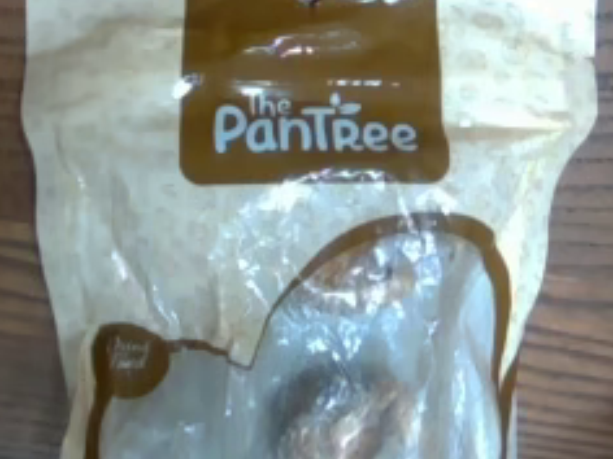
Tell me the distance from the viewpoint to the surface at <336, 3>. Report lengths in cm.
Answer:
Estimated at 23.0 cm.
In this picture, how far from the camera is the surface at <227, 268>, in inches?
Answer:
Looks like 8.7 in.
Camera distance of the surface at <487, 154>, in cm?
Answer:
22.8 cm or so.
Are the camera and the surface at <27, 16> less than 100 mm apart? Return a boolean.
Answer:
False
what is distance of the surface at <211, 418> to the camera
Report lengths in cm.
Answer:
The depth is 23.0 cm.
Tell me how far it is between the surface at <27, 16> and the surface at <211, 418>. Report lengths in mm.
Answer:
122 mm
